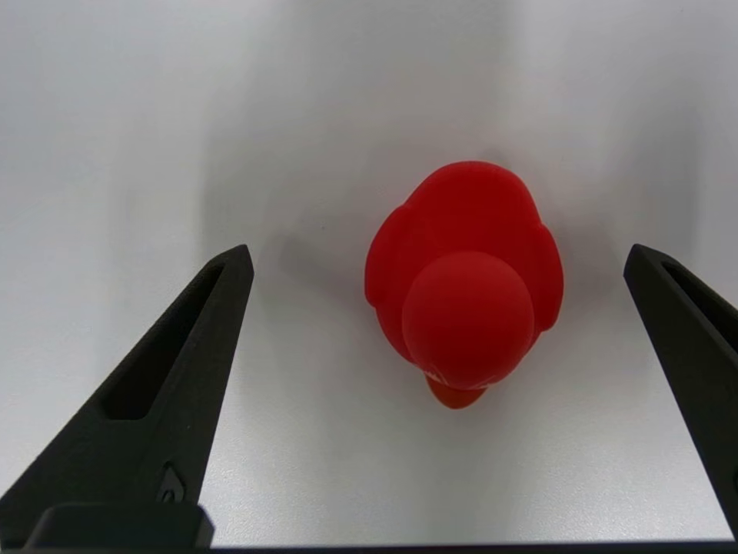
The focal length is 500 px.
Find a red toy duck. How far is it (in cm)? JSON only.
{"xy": [463, 262], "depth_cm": 10.2}
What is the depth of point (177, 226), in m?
0.136
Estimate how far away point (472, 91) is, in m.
0.136
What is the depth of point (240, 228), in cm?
13.5
